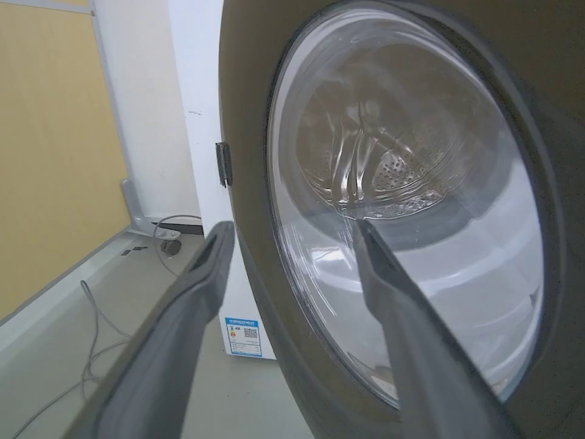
Relative to the camera, the surface at (72, 260) sits at a depth of 899 mm.
The range from the camera to the surface at (138, 97) is 962 mm.
Seen from the camera, of the surface at (137, 124) and the surface at (75, 127) the further one is the surface at (137, 124).
The surface at (49, 75) is at a depth of 756 mm.
Seen from the camera, the surface at (87, 147) lies at a depth of 903 mm.
